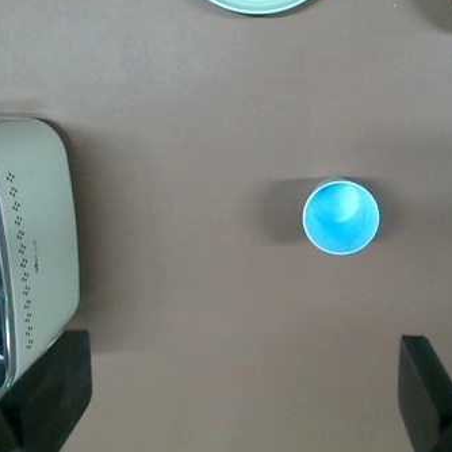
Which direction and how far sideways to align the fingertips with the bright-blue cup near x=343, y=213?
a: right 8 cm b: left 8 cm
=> a: right 8 cm
